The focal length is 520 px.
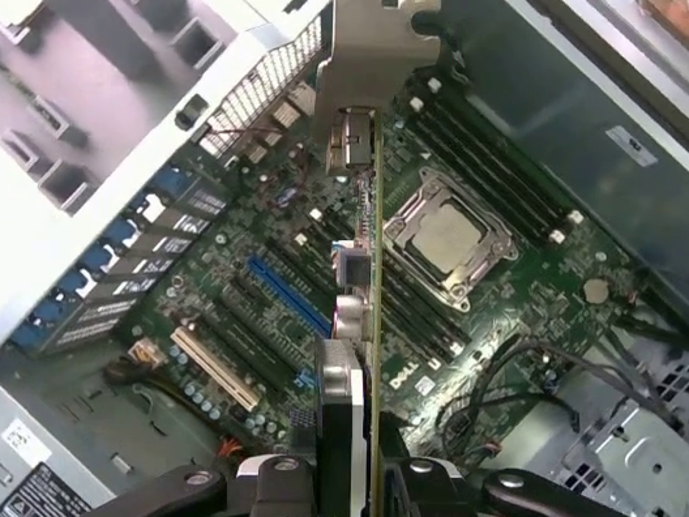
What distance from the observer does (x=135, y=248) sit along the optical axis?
30.6 cm

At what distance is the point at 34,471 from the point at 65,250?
4.65 inches

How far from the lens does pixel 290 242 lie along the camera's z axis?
406 millimetres

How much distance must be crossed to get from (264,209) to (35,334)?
0.19 m

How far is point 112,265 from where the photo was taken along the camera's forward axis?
0.30 m

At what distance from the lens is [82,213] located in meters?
0.26

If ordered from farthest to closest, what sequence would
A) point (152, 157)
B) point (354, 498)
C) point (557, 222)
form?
point (557, 222) → point (152, 157) → point (354, 498)

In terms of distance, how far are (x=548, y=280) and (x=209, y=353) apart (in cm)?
27.3

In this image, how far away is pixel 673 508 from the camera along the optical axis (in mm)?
329

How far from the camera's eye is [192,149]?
305 mm

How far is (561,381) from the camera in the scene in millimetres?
410

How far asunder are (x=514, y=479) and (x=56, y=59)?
1.544 ft

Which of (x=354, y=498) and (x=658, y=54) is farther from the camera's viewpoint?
(x=658, y=54)

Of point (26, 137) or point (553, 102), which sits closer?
point (553, 102)

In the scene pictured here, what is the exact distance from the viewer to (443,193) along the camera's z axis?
404 mm

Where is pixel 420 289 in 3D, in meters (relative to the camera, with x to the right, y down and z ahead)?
(0.059, 0.024, 0.406)

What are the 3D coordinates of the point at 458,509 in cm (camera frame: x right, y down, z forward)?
(1.9, 4.3, 8.7)

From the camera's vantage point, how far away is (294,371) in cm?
40.2

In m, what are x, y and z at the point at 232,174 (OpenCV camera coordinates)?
(-0.086, -0.065, 0.395)

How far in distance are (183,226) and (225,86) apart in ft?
0.41

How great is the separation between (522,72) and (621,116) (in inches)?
2.67

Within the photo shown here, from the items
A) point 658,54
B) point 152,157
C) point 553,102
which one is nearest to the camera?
point 152,157

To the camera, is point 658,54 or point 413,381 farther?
point 658,54
